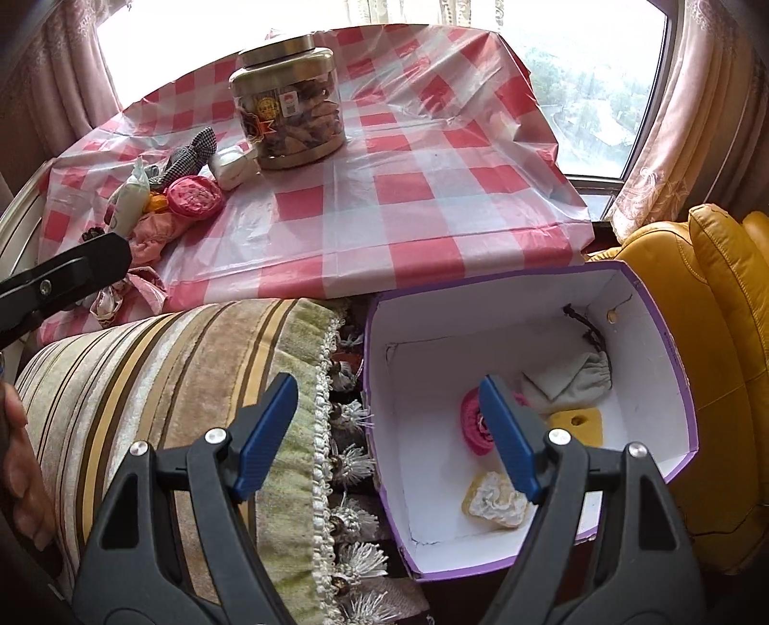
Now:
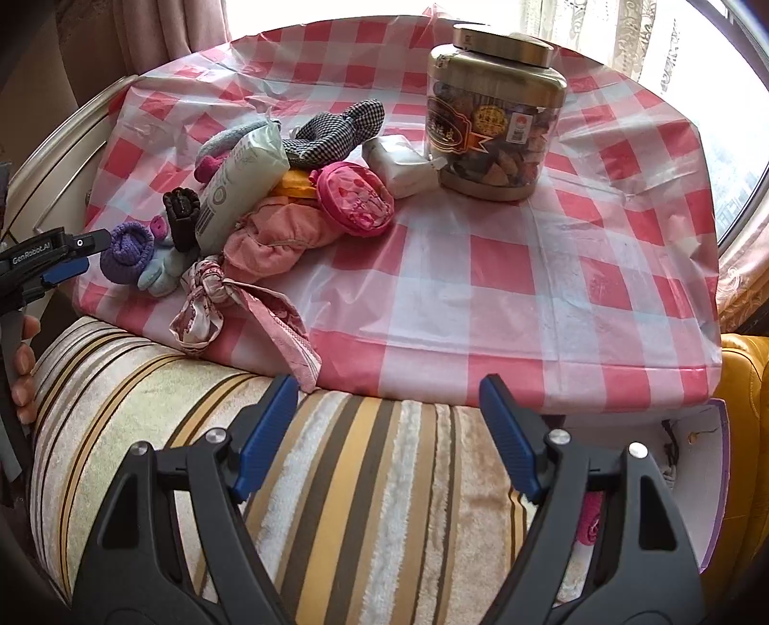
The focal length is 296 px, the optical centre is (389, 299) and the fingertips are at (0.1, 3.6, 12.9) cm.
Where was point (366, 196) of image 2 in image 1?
[196, 192]
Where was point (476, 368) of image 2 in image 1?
[267, 274]
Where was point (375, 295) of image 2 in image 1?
[206, 252]
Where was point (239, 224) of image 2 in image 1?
[127, 238]
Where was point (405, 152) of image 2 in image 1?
[233, 156]
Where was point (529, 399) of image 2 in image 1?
[309, 284]
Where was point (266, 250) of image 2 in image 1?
[141, 246]
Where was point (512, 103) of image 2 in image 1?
[282, 88]
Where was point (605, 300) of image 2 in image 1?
[399, 199]
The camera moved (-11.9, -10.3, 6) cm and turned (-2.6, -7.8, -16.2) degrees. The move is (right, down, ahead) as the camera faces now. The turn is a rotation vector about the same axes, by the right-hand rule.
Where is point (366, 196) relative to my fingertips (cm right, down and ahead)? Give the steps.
Match in image 1: (196, 192)
Lens distortion: too large to triangulate
Estimated depth ≈ 22.9 cm
Right of the camera ≈ -1.9 cm
Down from the camera ≈ -8.3 cm
Offset = (right, down, depth) − fingertips = (-1.9, -8.3, 22.9) − (0.1, 3.6, 12.9) = (-2.0, -11.9, 10.0) cm
Between the fingers? no
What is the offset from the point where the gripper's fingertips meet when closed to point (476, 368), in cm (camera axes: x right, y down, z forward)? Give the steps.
Match in image 1: (267, 274)
Lens distortion: too large to triangulate
Estimated depth ≈ 18.9 cm
Right of the camera ≈ 5.9 cm
Down from the camera ≈ 4.7 cm
Offset = (right, down, depth) − fingertips = (5.9, 4.7, 18.9) − (0.1, 3.6, 12.9) = (5.8, 1.1, 6.0) cm
Between the fingers? no
